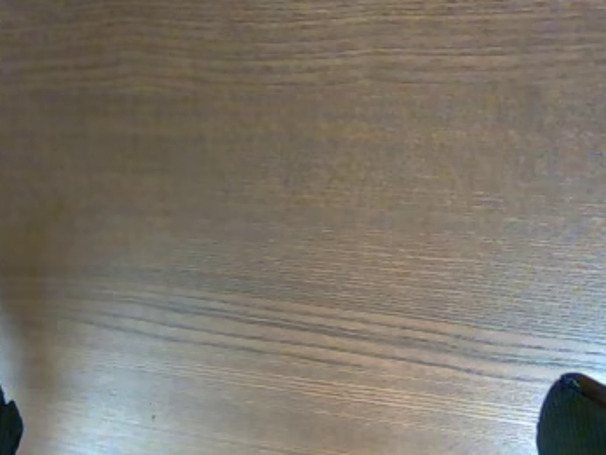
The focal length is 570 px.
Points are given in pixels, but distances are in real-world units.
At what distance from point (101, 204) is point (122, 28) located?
0.375ft

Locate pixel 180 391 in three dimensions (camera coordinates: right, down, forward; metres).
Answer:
(-0.085, 0.113, 0.384)

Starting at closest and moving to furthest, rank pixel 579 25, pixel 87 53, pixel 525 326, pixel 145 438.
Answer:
pixel 579 25 → pixel 525 326 → pixel 87 53 → pixel 145 438

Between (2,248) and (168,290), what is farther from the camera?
(2,248)

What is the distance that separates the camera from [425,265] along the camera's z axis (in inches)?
13.21

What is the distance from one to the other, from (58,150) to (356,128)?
202 mm

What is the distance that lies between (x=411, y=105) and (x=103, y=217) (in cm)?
21.2

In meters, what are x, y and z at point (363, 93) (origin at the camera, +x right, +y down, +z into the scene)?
(0.034, -0.077, 0.328)

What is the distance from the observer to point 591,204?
0.31 m

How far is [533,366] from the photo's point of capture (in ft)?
1.09

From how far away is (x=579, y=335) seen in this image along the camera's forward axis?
32.3 cm

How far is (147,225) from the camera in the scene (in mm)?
371

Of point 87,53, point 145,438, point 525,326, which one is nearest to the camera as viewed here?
point 525,326

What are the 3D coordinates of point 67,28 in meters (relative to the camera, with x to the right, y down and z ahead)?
(-0.154, -0.129, 0.362)

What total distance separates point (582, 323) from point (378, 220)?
0.416 ft

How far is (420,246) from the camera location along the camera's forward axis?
33.5 cm

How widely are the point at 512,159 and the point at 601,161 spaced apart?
0.04 metres

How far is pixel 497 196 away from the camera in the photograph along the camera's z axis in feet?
1.05

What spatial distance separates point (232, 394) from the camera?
0.38m

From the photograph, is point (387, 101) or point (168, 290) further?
point (168, 290)

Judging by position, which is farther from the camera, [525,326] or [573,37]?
[525,326]

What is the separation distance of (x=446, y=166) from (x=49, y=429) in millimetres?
344

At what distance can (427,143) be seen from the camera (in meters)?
0.33
